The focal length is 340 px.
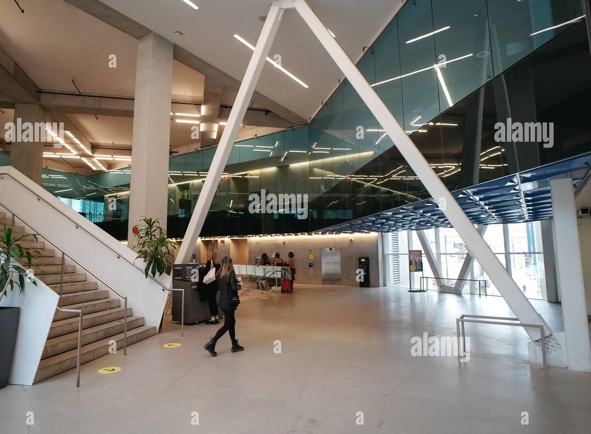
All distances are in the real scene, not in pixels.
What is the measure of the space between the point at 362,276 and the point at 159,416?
53.5ft

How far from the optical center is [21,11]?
376 inches

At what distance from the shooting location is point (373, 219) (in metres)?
12.0

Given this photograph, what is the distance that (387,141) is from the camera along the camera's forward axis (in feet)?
29.2

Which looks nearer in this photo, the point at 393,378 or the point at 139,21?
the point at 393,378

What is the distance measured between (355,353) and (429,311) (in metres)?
5.58

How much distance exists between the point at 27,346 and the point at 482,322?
6.55 meters

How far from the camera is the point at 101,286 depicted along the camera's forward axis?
24.0ft

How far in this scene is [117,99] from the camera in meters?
14.3

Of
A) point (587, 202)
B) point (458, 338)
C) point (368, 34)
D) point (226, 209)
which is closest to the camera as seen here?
point (458, 338)

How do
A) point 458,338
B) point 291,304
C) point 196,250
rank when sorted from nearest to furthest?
point 458,338 < point 291,304 < point 196,250

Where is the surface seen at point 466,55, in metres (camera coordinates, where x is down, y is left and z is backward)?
(-2.80, -2.96, -6.27)

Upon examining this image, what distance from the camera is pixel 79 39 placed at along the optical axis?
35.4ft

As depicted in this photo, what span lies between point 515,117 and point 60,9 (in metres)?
11.5

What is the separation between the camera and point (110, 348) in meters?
5.66

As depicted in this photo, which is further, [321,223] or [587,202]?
[321,223]

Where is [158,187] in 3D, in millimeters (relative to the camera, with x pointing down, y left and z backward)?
(-832, 3846, -9469)

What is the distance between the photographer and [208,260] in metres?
8.38

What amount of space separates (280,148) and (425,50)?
11818 mm

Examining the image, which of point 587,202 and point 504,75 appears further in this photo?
point 587,202

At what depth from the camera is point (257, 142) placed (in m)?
19.8

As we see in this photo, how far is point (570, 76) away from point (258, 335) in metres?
6.50

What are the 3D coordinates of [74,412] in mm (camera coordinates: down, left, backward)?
(2027, 2295, -3374)
